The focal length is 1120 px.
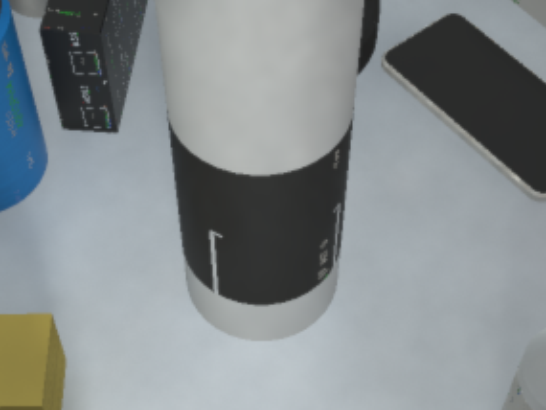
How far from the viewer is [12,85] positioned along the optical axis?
1.990ft

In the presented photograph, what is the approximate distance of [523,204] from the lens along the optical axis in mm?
680

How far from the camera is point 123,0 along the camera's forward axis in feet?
2.272

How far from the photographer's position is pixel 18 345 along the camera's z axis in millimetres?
565

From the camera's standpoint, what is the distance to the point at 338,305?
63.8 centimetres

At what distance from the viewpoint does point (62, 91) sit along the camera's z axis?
680 millimetres
